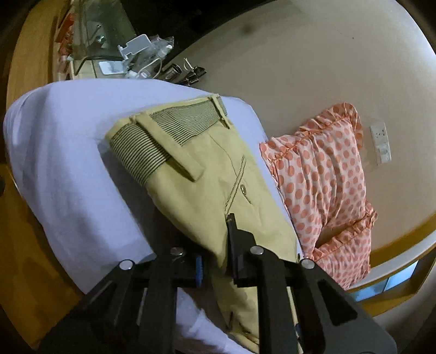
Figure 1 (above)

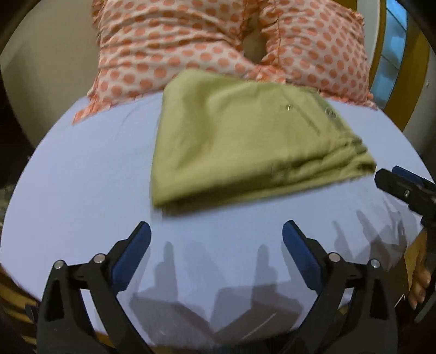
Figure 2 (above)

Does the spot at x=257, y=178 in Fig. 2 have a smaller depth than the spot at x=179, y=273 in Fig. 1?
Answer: No
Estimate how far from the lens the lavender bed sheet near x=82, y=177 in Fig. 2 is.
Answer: 19.1 cm
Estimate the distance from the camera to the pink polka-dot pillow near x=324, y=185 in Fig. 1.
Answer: 45.8 cm
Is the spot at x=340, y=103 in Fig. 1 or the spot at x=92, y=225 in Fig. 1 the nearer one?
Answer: The spot at x=92, y=225 in Fig. 1
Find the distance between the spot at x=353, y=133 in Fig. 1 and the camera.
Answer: 45.2 cm
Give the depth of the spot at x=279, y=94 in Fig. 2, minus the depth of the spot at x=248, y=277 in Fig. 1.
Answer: 20.6 cm
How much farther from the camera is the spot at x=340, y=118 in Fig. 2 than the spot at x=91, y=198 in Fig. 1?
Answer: 18.3 cm
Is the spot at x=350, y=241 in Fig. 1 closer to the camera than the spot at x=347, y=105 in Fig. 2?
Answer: No
